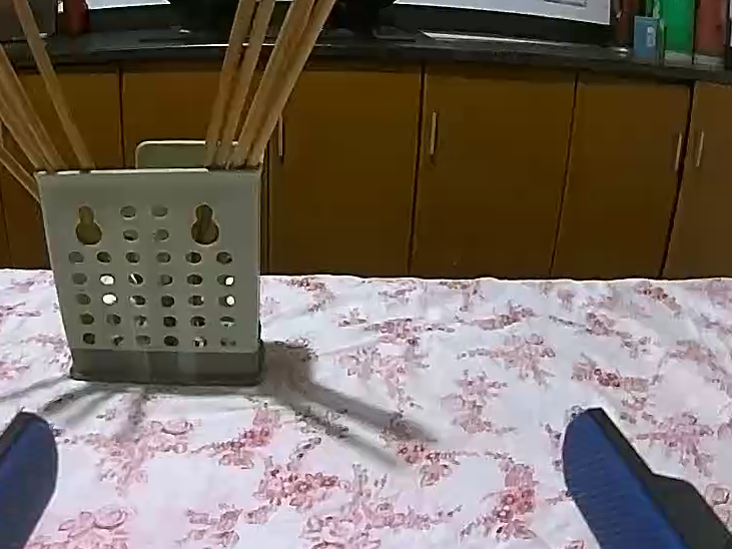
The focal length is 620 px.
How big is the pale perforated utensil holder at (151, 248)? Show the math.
Actual size: about 15.6 cm
Edges: (148, 142), (149, 382)
Size in the image = sqrt((149 - 148)^2 + (382 - 142)^2) = 240 px
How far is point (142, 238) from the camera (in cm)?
34.8
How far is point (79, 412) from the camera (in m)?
0.352
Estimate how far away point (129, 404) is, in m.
0.364
